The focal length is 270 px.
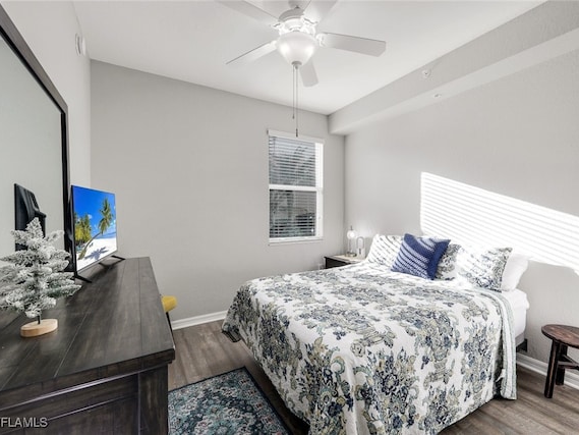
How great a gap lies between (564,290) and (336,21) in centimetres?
281

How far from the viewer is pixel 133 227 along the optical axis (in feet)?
9.65

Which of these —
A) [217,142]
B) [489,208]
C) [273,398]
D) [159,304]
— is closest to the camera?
[159,304]

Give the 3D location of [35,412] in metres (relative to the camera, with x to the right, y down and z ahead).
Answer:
(-0.56, 0.43, 0.63)

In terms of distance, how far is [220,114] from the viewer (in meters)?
3.35

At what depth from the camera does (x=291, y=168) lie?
4.00m

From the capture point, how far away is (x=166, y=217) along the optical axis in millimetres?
3088

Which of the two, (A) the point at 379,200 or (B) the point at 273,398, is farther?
(A) the point at 379,200

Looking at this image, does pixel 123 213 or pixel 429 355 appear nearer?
pixel 429 355

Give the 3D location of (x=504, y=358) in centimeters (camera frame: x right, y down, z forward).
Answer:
(152, 99, 183)

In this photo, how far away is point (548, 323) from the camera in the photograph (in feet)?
6.93

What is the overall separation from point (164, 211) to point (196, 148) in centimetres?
82

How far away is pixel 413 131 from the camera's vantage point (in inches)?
127

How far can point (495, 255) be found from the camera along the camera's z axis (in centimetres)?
222

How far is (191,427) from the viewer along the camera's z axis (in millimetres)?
1714

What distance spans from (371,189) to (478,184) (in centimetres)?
143

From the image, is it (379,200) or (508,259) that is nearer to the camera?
(508,259)

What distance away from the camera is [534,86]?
86.0 inches

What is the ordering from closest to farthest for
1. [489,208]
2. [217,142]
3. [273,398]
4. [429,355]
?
[429,355]
[273,398]
[489,208]
[217,142]

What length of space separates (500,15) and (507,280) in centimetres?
207

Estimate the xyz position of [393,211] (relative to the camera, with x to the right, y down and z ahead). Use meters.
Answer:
(1.39, -0.08, 3.52)

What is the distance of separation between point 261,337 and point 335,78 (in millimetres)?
2744

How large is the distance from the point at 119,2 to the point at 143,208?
178cm
